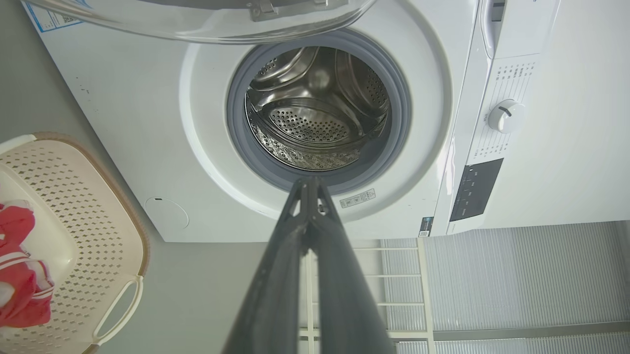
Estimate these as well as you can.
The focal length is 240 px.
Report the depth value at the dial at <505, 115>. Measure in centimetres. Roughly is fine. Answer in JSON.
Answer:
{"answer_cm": 40}
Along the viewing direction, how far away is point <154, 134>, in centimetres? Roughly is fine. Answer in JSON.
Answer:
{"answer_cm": 48}
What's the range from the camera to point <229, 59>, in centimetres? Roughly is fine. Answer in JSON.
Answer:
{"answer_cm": 41}
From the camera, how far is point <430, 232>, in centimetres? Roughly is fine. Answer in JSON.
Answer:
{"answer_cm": 57}
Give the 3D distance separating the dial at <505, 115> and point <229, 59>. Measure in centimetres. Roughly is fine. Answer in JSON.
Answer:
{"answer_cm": 48}
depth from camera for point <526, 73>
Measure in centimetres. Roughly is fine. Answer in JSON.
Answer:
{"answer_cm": 38}
